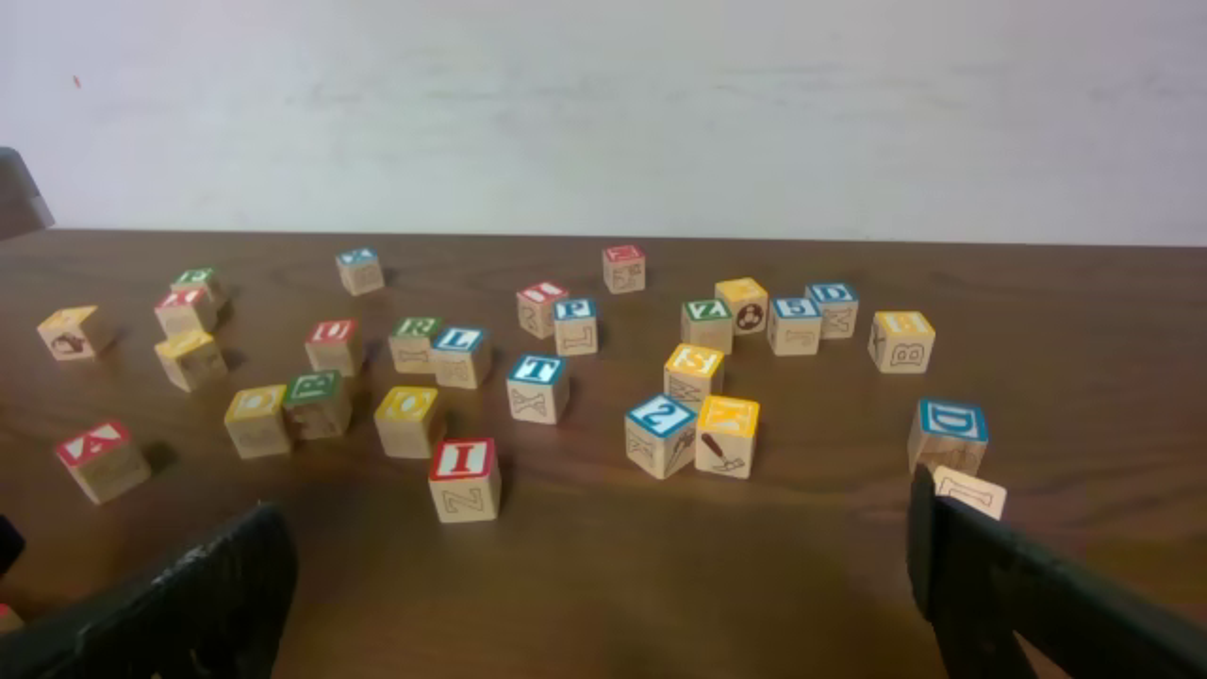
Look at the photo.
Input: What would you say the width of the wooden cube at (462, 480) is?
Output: 34 mm.
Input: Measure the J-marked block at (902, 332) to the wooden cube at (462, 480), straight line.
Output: 293 mm.
